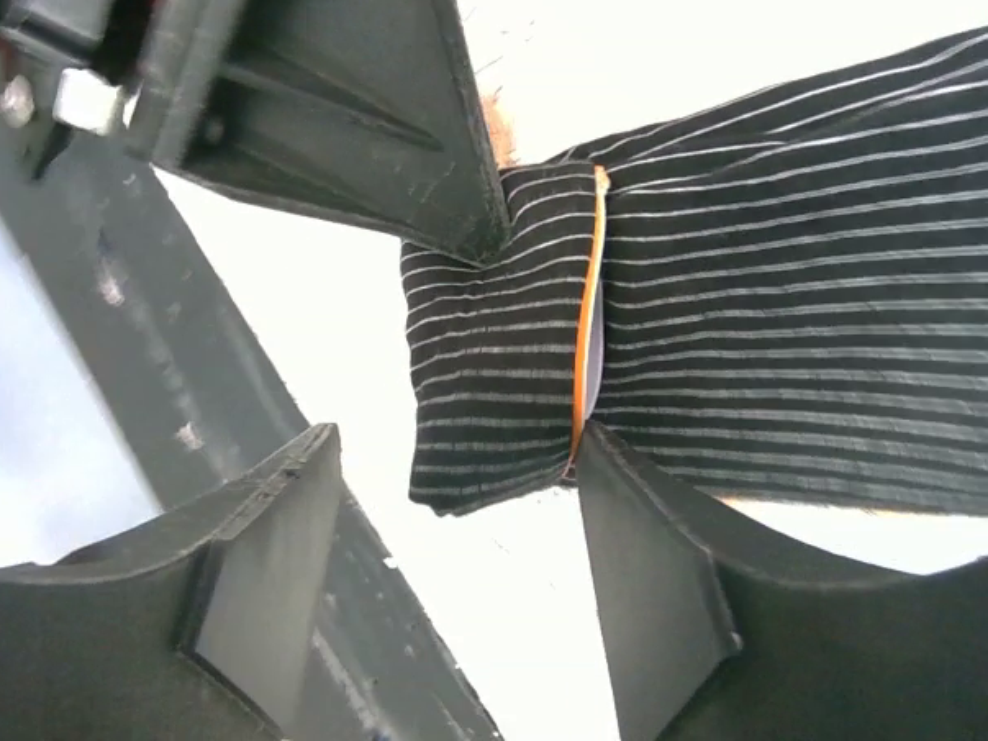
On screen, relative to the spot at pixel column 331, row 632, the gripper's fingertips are higher.
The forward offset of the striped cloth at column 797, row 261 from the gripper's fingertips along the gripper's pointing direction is 2.4 centimeters.
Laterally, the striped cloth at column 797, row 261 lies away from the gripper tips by 7.3 centimeters right.
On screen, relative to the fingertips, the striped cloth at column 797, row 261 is higher.
